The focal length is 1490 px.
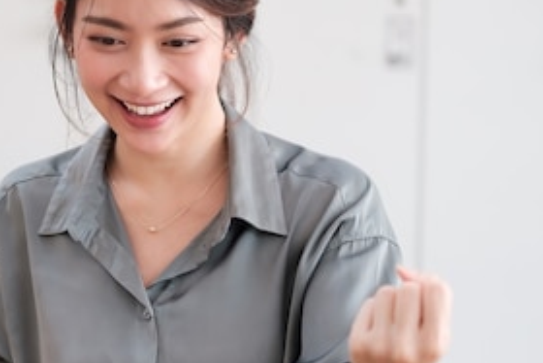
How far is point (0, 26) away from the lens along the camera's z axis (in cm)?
388

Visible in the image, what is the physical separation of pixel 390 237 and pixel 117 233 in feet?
1.01

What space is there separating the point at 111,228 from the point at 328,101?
7.02ft

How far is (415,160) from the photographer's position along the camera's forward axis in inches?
148

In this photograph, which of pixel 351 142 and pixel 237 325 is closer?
pixel 237 325

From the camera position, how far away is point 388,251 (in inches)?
65.8

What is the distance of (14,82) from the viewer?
389 centimetres

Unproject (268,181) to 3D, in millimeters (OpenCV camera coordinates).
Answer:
(-3, 0, 1676)

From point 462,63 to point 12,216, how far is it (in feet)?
7.11

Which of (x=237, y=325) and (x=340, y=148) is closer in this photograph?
(x=237, y=325)

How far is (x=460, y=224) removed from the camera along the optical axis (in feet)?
12.4

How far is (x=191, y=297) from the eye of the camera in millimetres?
1628

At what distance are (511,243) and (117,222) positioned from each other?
87.6 inches

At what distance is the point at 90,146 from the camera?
5.74 ft

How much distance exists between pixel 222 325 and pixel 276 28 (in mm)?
2208

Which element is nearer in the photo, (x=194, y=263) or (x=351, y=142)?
(x=194, y=263)

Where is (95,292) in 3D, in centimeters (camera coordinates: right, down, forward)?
(-19, 12, 164)

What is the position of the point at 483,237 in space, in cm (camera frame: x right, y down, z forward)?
(53, 14, 377)

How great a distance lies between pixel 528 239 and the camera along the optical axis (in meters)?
3.76

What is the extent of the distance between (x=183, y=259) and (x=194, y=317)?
7 centimetres

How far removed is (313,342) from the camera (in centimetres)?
159
